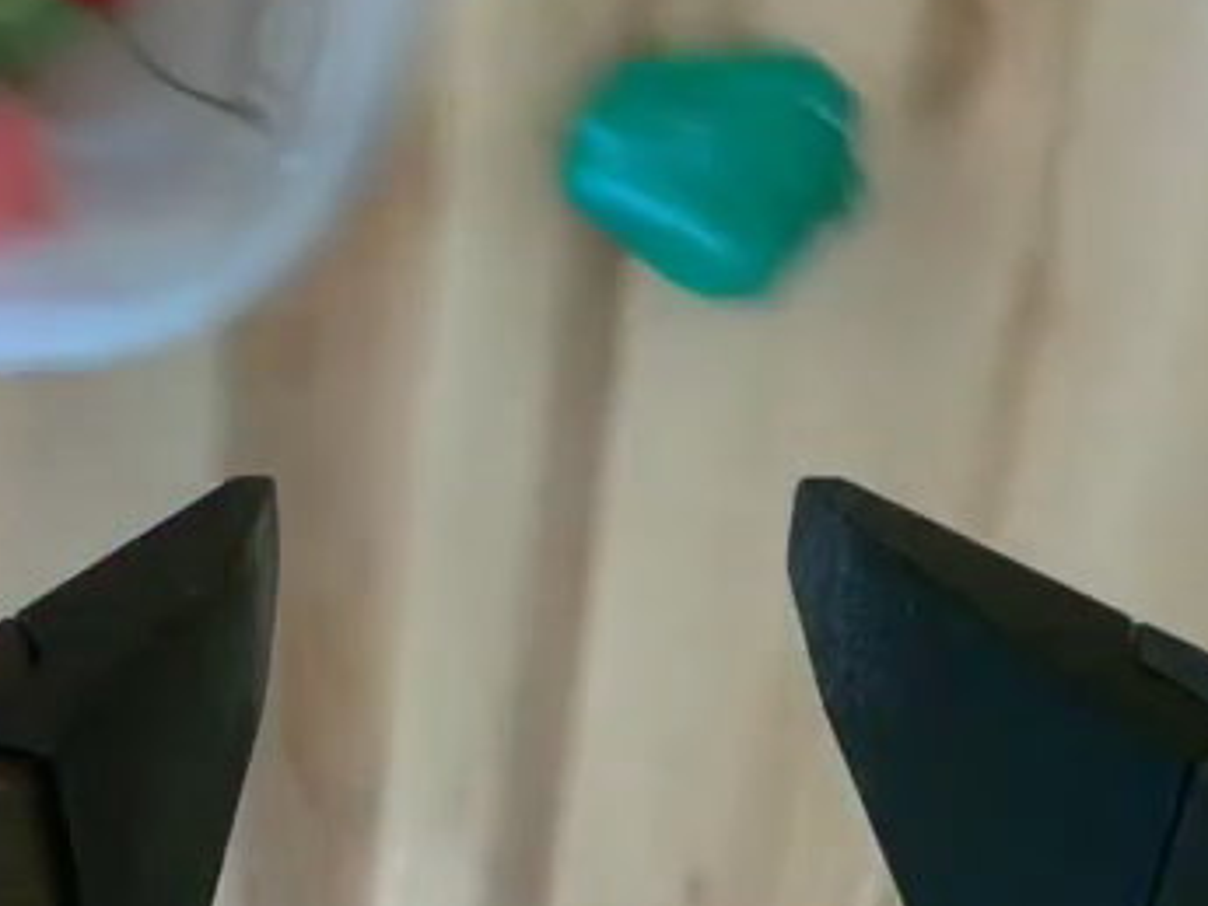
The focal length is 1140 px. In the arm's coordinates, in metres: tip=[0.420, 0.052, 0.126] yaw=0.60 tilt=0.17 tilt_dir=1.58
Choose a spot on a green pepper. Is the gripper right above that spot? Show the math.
Green pepper: at (709, 169)
Where the gripper would land: (444, 300)
Gap right in the picture ≈ 0.046 m
Gap up in the picture ≈ 0.029 m
Picture right, in the arm's axes = (cos(yaw), sin(yaw)) = (cos(0.60), sin(0.60)) = (0.825, 0.565)
Picture up, in the arm's axes = (-sin(yaw), cos(yaw)) = (-0.565, 0.825)
Move = gap right × picture right + gap up × picture up = 0.046 × (0.825, 0.565) + 0.029 × (-0.565, 0.825) = (0.022, 0.050) m
Target = tip + move = (0.420, 0.052) + (0.022, 0.050) = (0.442, 0.102) m
Length of the move = √(0.022² + 0.050²) = 0.055 m
Lined up (within 0.02 m)? 0.055 ≥ 0.02, so no
